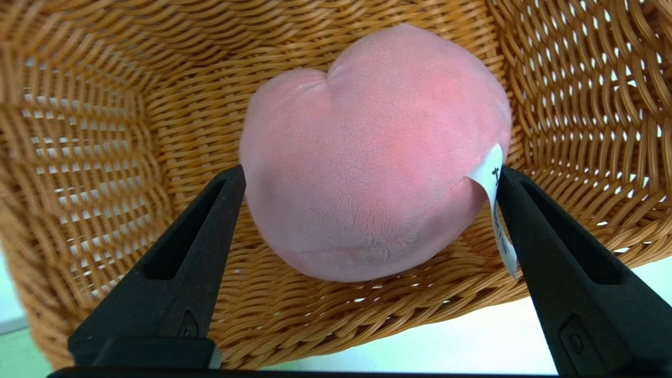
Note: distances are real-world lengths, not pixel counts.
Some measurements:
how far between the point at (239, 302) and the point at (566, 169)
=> 183 mm.
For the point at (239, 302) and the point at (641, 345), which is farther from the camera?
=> The point at (239, 302).
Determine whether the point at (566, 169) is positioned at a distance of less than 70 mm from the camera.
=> No.
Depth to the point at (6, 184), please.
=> 153 mm.
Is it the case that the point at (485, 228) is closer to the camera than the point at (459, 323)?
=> Yes.
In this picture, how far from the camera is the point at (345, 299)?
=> 156 mm.
